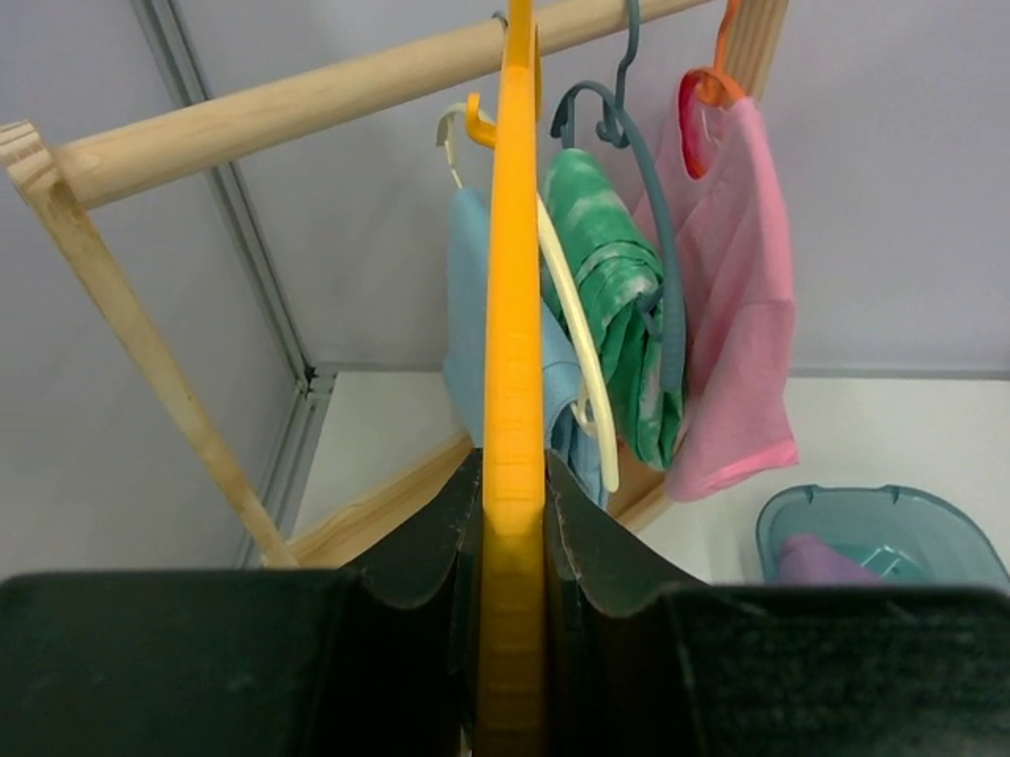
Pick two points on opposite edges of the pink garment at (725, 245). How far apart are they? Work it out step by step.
Actual span ≈ 29.4 cm
Edges: (722, 110), (733, 485)
Apparent span = √((733 - 722)² + (485 - 110)²) = 375 px
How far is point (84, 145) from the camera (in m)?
0.254
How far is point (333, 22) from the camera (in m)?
0.613
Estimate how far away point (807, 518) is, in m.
0.725
